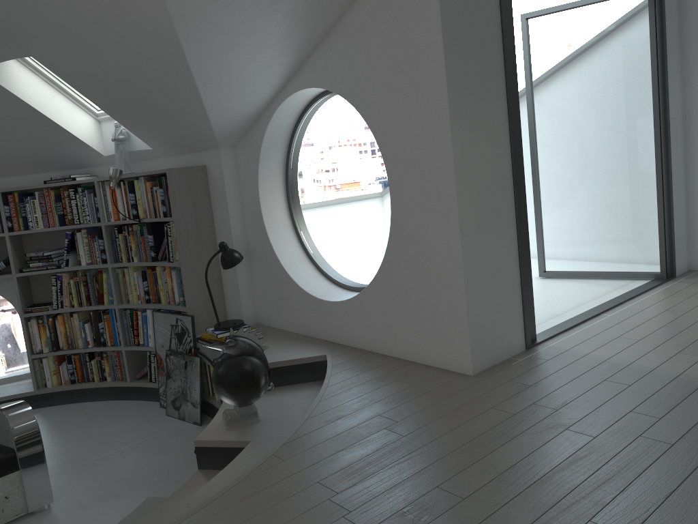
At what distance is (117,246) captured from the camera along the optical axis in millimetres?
5457

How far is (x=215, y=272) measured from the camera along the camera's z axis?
511 cm

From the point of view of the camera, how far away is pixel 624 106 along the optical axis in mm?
24581

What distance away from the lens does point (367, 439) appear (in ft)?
8.96

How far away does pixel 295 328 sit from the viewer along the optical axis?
4.65 m

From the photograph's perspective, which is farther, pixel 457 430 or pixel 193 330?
pixel 193 330

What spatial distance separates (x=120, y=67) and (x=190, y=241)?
1.54 meters

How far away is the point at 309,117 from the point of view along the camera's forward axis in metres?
20.5

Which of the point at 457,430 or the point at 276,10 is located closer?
the point at 457,430

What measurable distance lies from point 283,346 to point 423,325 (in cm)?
121

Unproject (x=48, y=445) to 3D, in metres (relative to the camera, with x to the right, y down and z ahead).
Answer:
(-2.38, 1.59, 4.79)

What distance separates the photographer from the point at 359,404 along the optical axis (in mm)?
3141

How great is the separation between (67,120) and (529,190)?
180 inches

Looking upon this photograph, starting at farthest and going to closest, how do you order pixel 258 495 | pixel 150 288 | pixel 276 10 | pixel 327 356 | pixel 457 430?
1. pixel 150 288
2. pixel 327 356
3. pixel 276 10
4. pixel 457 430
5. pixel 258 495

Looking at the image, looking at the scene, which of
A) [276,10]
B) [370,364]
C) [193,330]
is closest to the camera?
[276,10]

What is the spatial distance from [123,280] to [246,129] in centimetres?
194

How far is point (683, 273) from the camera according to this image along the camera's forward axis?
5150mm

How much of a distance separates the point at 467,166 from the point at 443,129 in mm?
246

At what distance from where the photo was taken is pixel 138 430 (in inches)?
192

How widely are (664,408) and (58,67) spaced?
4286 mm

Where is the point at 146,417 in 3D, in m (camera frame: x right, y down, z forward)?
(-1.71, 1.47, 5.13)

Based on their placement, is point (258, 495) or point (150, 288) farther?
point (150, 288)

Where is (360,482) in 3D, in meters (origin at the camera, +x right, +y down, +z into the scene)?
(0.05, 0.93, 2.37)
